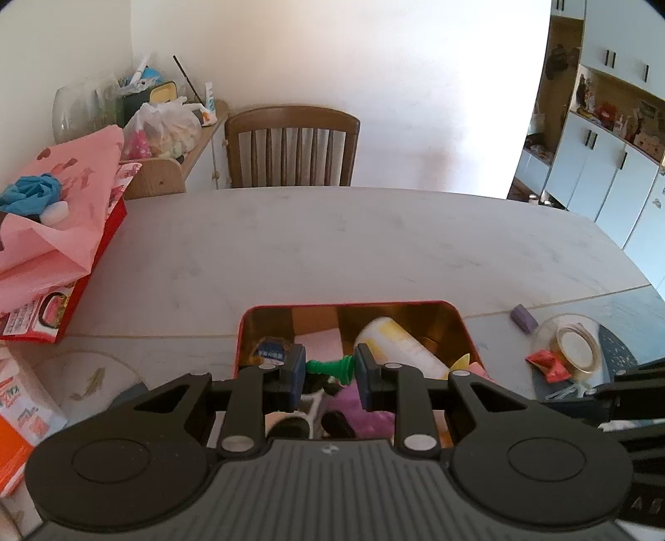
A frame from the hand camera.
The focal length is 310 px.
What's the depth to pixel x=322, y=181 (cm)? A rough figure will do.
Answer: 111 centimeters
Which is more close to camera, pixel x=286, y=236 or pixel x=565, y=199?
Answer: Pixel x=286, y=236
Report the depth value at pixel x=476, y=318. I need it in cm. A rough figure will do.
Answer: 33 centimeters
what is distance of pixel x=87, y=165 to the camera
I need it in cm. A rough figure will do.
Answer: 30 centimeters
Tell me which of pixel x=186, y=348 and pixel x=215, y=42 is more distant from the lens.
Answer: Pixel x=215, y=42
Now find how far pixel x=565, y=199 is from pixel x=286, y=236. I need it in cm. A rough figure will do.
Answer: 264 centimeters
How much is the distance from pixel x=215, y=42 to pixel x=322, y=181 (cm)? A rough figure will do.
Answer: 65 centimeters
